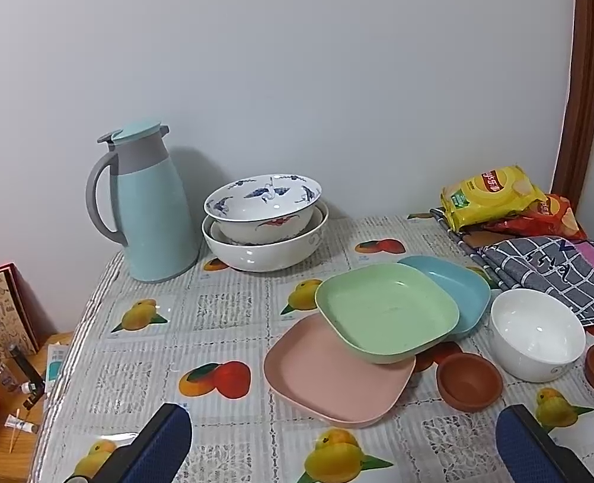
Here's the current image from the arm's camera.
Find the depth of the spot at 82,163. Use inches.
23.2 in.

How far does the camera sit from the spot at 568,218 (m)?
0.526 m.

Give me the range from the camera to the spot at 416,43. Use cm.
56.3 cm.

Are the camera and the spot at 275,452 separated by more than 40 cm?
No.

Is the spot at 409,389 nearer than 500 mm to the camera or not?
Yes.

